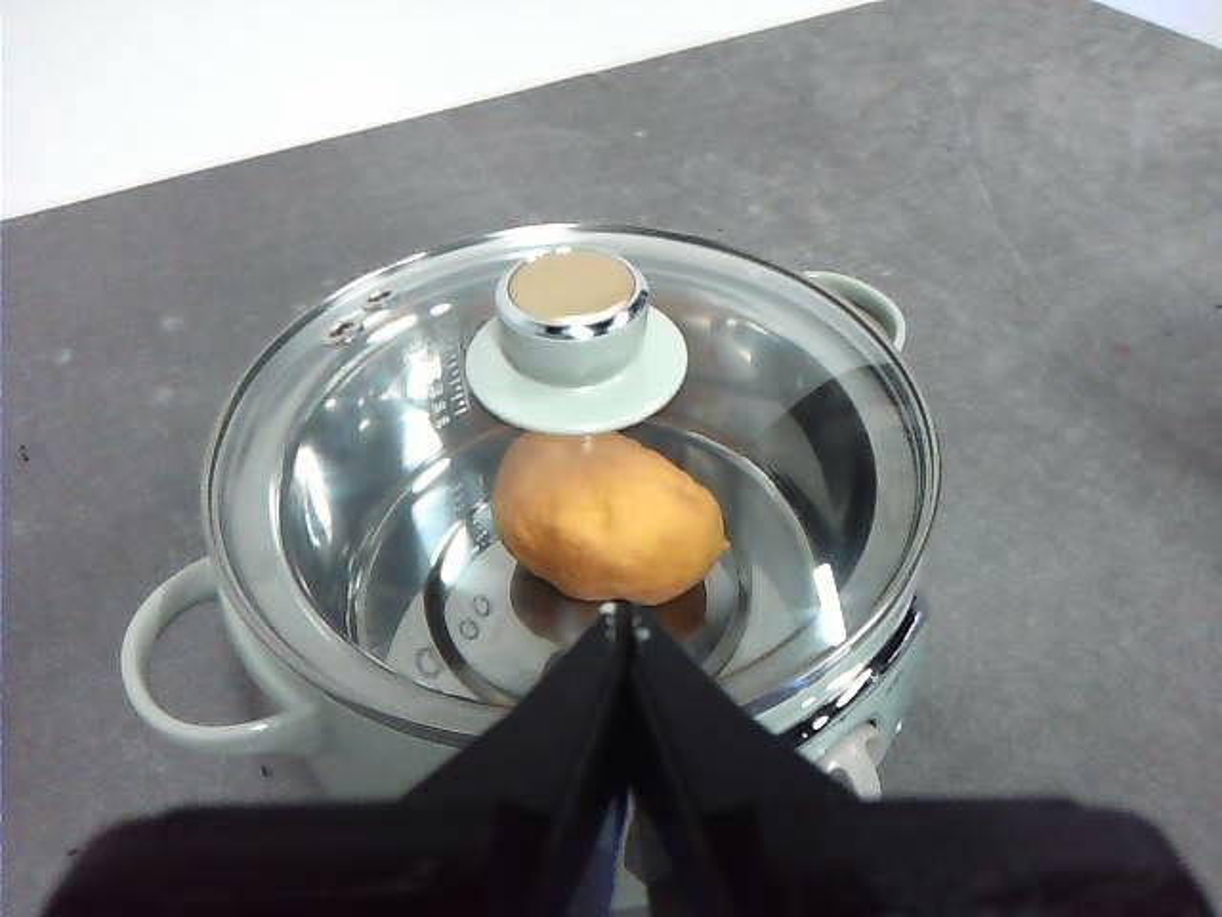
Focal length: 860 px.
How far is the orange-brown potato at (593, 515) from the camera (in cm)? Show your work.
Physical size ≈ 8.8 cm
Edges: (495, 507), (722, 526)
Size in the image = √((722 − 495)² + (526 − 507)²) = 228 px
Distance = focal length × physical size / size in the image = 860 × 8.8 / 228 = 33.2 cm
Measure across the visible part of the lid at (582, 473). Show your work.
Physical size ≈ 23.4 cm
Edges: (207, 514), (932, 436)
Size in the image = √((932 − 207)² + (514 − 436)²) = 729 px
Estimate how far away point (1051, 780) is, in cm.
34.7
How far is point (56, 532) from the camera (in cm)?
45.1
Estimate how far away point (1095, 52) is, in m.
0.82
